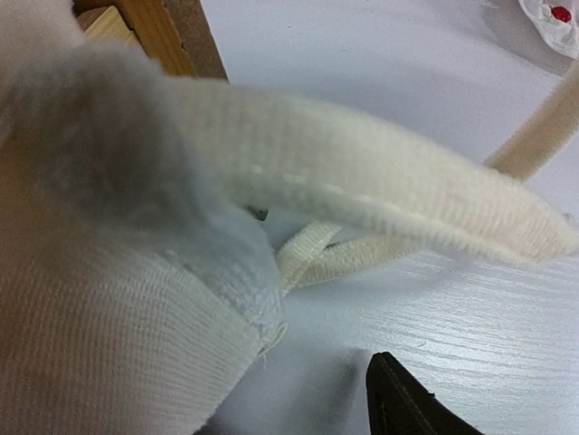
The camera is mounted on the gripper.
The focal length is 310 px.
Question: How far does the spot at pixel [541, 169] lie from the point of view of this shot? Report lengths in millimeters.
Answer: around 120 mm

Question: How do the spot at pixel [403, 62] and the spot at pixel [336, 260] compare, which is closer to the camera?
Answer: the spot at pixel [336, 260]

Question: Say the depth of the spot at pixel [402, 367]. Report lengths in millimeters.
Answer: around 78 mm

Question: the depth at the spot at pixel [357, 408]? Report lengths in millimeters.
Answer: around 96 mm

Question: What's the difference between how far the spot at pixel [383, 66] is and how far the spot at pixel [507, 392] is from the camera? Report lengths in millimeters.
Answer: around 72 mm

Question: Estimate the real-world distance between the spot at pixel [383, 66] and the spot at pixel [403, 62]. Report lengths in millimeters.
Answer: around 14 mm

